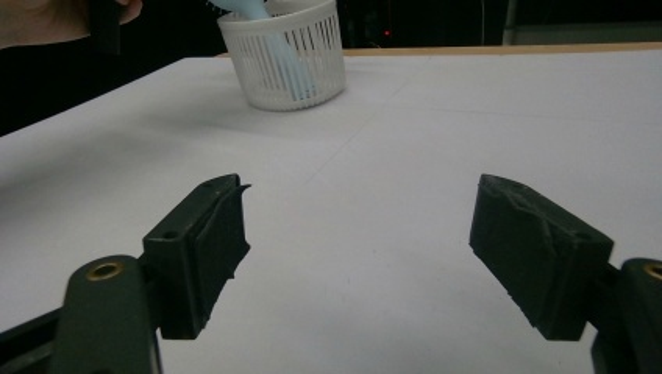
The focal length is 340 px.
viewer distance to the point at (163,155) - 33.2 centimetres
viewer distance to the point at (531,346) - 13.3 centimetres
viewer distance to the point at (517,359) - 13.0 centimetres
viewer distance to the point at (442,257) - 17.4 centimetres
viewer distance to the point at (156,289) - 6.7 centimetres
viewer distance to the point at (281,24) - 30.2 centimetres
